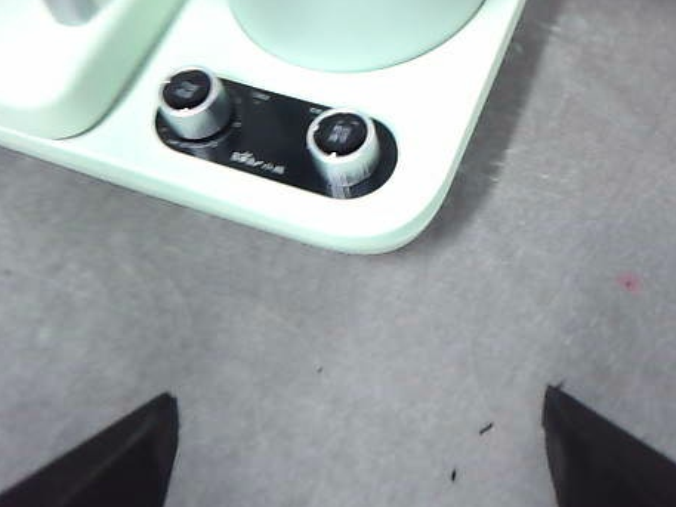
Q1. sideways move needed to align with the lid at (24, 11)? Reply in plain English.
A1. The left/right gap between the gripper fingers and the lid at (24, 11) measures 7.1 inches left.

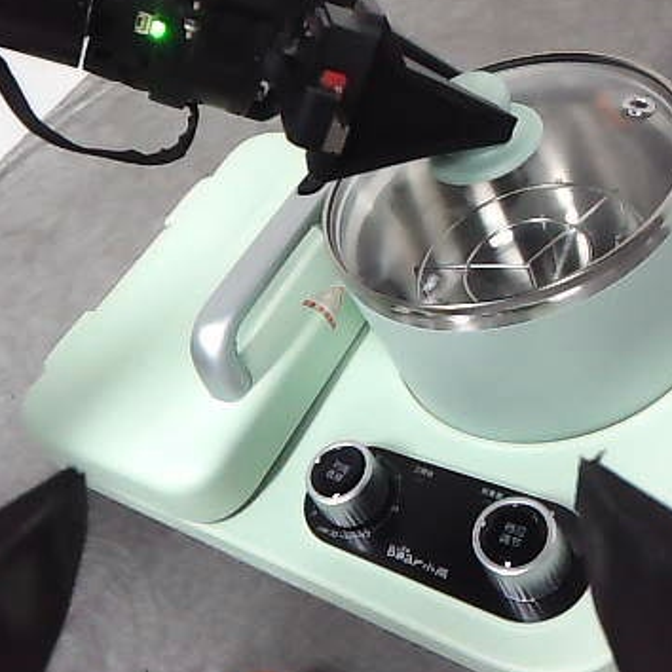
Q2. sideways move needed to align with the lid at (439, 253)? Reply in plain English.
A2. The left/right gap between the gripper fingers and the lid at (439, 253) measures 1.9 inches right.

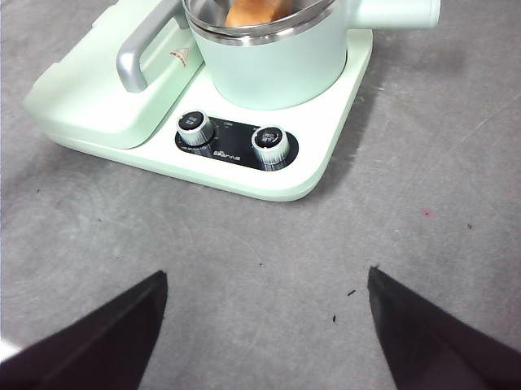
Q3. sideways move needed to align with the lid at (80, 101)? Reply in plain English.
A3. The left/right gap between the gripper fingers and the lid at (80, 101) measures 8.0 inches left.

